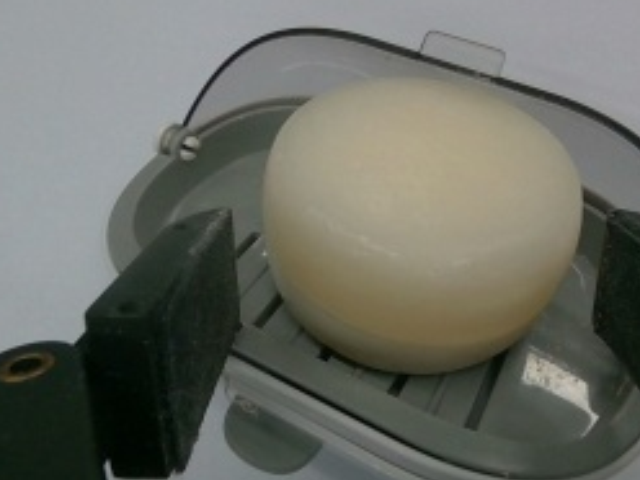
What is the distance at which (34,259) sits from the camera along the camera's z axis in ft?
0.685

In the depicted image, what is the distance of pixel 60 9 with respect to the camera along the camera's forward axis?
248 mm

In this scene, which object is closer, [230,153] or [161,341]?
[161,341]

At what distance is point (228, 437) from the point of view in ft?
0.551

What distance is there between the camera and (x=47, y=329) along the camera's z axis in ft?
0.647

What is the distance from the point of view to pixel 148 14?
0.766ft

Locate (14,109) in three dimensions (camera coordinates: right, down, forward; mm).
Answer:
(-123, -53, 235)

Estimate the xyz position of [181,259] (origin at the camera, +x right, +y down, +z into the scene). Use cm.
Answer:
(-1.9, 0.3, 8.2)

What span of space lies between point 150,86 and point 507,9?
136mm

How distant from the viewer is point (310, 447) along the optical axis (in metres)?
0.160

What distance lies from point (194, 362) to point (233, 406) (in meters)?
0.094

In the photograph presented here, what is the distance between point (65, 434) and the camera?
5.9 cm

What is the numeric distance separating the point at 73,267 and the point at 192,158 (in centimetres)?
8.4

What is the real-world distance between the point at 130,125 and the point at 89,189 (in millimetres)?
28

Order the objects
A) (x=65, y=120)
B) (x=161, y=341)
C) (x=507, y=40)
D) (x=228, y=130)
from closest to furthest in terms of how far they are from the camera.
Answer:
(x=161, y=341), (x=228, y=130), (x=507, y=40), (x=65, y=120)

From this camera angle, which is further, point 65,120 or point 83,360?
point 65,120

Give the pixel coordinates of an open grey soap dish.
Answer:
(166,200)

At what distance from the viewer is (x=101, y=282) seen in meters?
0.197
